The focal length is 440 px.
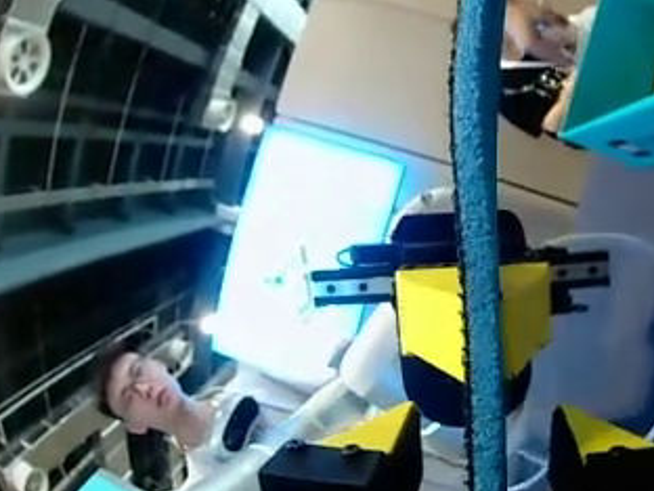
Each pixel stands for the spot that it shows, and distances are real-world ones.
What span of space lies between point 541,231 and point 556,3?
43.64 inches

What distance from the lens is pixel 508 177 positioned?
1.84m

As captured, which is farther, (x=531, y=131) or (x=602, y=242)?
(x=531, y=131)

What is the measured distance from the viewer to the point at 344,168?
1.90m

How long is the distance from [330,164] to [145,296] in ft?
16.52

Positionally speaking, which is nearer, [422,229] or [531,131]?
[422,229]

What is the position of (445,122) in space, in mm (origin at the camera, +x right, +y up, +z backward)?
(506, 549, -1861)

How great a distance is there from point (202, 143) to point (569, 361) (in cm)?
614.5

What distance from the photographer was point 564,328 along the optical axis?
69.8cm

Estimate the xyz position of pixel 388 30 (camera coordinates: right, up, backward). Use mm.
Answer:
(223, 979, -1851)

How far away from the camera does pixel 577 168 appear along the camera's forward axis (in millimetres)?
1755

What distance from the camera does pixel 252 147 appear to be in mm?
6034

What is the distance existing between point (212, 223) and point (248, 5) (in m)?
2.89

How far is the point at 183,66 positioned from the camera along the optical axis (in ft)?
17.42

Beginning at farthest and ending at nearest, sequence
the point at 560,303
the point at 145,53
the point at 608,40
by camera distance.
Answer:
the point at 145,53, the point at 608,40, the point at 560,303

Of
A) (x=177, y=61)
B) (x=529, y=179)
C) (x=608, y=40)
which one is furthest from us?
(x=177, y=61)

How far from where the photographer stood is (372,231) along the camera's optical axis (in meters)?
1.88

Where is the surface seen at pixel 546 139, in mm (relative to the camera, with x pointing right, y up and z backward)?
(963, 491, -1770)

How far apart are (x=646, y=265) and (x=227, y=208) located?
5.98 metres

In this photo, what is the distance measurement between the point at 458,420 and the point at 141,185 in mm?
5925

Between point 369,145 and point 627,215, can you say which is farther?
point 369,145

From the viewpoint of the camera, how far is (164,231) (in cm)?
563.9

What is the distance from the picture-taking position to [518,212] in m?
1.87
